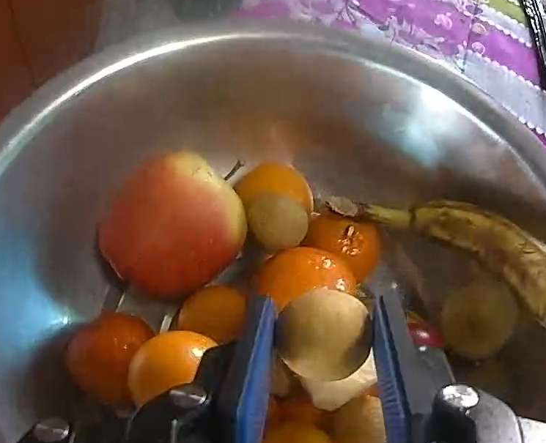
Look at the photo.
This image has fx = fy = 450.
(1) How much distance separates the camera from the spot at (x=316, y=351)?
A) 7.4 centimeters B) 11.1 centimeters
Solution: B
(2) How big is the depth gap between the spot at (x=295, y=178) and the spot at (x=182, y=170)?
A) 1.9 centimeters B) 3.8 centimeters
Solution: B
(3) Which lies at the greater depth: the spot at (x=42, y=317) or the spot at (x=449, y=140)?
A) the spot at (x=449, y=140) B) the spot at (x=42, y=317)
Solution: A
(4) Say the depth of the spot at (x=476, y=157).
A) 11.8 centimeters B) 20.4 centimeters C) 35.3 centimeters
Solution: B
